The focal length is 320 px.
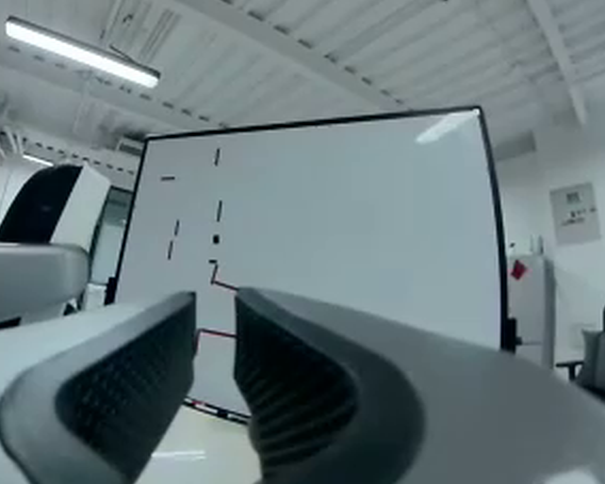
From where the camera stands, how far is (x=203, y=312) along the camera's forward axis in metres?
0.997

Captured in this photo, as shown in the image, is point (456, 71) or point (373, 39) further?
point (456, 71)

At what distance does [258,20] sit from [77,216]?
230.9 centimetres

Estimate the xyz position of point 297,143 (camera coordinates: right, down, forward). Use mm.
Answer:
(-10, -305, 999)

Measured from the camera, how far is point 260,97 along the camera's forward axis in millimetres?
2949

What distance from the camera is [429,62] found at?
2.427 meters

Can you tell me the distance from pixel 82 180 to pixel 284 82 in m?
2.920

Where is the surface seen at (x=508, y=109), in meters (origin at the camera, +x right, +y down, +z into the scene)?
(2.302, -1.238, 3.186)

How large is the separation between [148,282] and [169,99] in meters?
2.668

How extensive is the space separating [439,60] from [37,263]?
3.007 meters

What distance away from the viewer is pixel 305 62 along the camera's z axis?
7.127 feet

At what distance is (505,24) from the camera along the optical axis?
1.940m

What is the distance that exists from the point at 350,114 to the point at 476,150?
260.9 cm

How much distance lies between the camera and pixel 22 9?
1432 mm

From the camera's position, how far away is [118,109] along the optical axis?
108.36 inches

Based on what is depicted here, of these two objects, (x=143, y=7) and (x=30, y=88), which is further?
(x=30, y=88)

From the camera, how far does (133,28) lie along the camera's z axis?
1.846 meters

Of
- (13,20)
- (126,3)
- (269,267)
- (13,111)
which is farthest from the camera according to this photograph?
(13,111)

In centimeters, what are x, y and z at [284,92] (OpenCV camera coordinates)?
(-12.9, -141.0, 287.4)

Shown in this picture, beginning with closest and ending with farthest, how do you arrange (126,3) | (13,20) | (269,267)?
(269,267)
(13,20)
(126,3)

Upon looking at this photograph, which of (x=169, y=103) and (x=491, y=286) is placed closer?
(x=491, y=286)

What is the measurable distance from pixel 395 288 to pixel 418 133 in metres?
0.438

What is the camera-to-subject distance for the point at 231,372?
0.953 m
